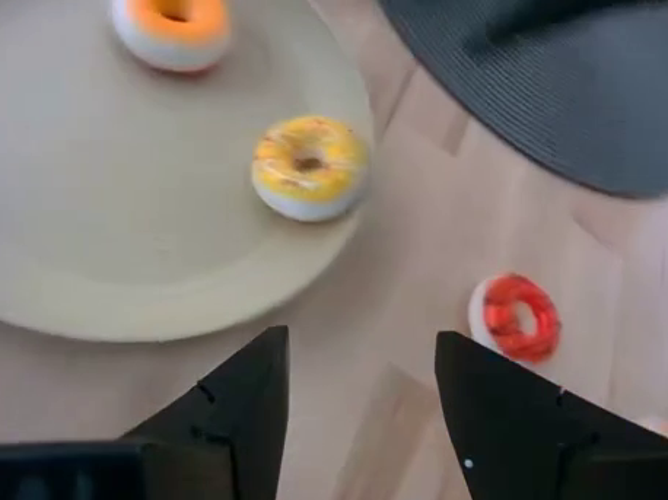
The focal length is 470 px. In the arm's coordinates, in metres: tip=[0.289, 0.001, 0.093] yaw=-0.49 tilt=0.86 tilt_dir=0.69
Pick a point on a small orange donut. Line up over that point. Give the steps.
Small orange donut: pixel (172, 22)
Where the gripper would land: (262, 403)
Error right in the picture ≈ -0.056 m
Error up in the picture ≈ 0.148 m
Picture right, in the arm's axes = (cos(yaw), sin(yaw)) = (cos(-0.49), sin(-0.49)) = (0.882, -0.471)
Picture up, in the arm's axes = (-sin(yaw), cos(yaw)) = (0.471, 0.882)
Move = error right · picture right + error up · picture up = -0.056 · (0.882, -0.471) + 0.148 · (0.471, 0.882) = (0.020, 0.157) m
Target = tip + move = (0.289, 0.001) + (0.020, 0.157) = (0.309, 0.158) m
Distance to move = √(0.020² + 0.157²) = 0.158 m
Lined up already (within 0.02 m)? 0.158 ≥ 0.02, so no
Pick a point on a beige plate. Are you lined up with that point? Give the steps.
Beige plate: pixel (31, 204)
Where the gripper would land: (262, 403)
Error right in the picture ≈ -0.092 m
Error up in the picture ≈ 0.064 m
Picture right, in the arm's axes = (cos(yaw), sin(yaw)) = (cos(-0.49), sin(-0.49)) = (0.882, -0.471)
Picture up, in the arm's axes = (-sin(yaw), cos(yaw)) = (0.471, 0.882)
Move = error right · picture right + error up · picture up = -0.092 · (0.882, -0.471) + 0.064 · (0.471, 0.882) = (-0.051, 0.100) m
Target = tip + move = (0.289, 0.001) + (-0.051, 0.100) = (0.238, 0.101) m
Distance to move = √((-0.051)² + 0.100²) = 0.112 m
Lined up (within 0.02 m)? 0.112 ≥ 0.02, so no
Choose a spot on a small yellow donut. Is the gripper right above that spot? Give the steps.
Small yellow donut: pixel (309, 163)
Where the gripper would land: (262, 403)
Error right in the picture ≈ 0.007 m
Error up in the picture ≈ 0.097 m
Picture right, in the arm's axes = (cos(yaw), sin(yaw)) = (cos(-0.49), sin(-0.49)) = (0.882, -0.471)
Picture up, in the arm's axes = (-sin(yaw), cos(yaw)) = (0.471, 0.882)
Move = error right · picture right + error up · picture up = 0.007 · (0.882, -0.471) + 0.097 · (0.471, 0.882) = (0.052, 0.082) m
Target = tip + move = (0.289, 0.001) + (0.052, 0.082) = (0.341, 0.083) m
Distance to move = √(0.052² + 0.082²) = 0.097 m
Lined up (within 0.02 m)? 0.097 ≥ 0.02, so no
